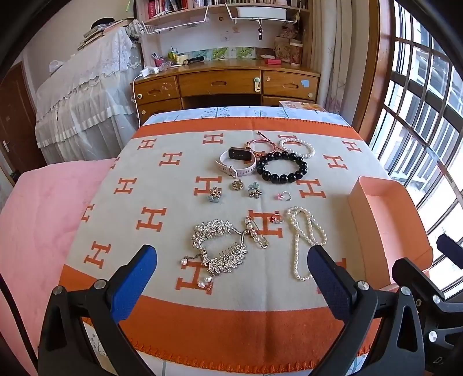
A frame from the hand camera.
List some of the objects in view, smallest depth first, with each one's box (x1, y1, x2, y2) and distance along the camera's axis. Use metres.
pearl necklace: [287, 207, 328, 281]; 0.251 m
flower earring: [208, 187, 222, 203]; 0.270 m
pink ring: [277, 191, 292, 201]; 0.272 m
flower earring: [248, 182, 262, 199]; 0.274 m
round gold pendant: [232, 179, 244, 190]; 0.287 m
black bead bracelet: [256, 151, 307, 184]; 0.300 m

